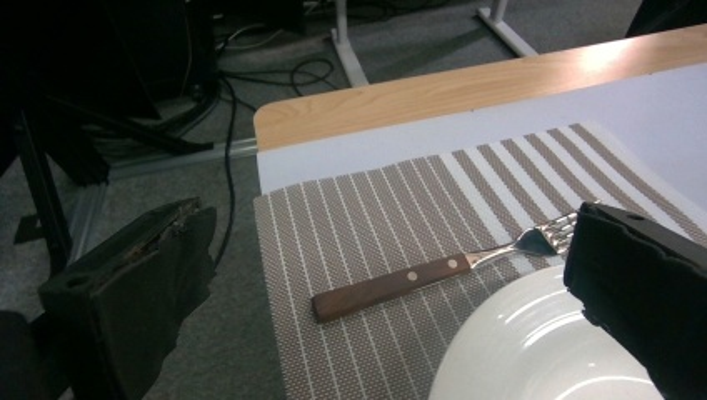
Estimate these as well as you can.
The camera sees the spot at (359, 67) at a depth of 142.9 centimeters.
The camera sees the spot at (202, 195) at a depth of 109.7 centimeters.
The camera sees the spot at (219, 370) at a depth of 78.3 centimeters.
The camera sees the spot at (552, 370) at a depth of 17.6 centimeters.
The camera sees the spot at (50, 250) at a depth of 91.9 centimeters.
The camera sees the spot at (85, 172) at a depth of 108.6 centimeters.
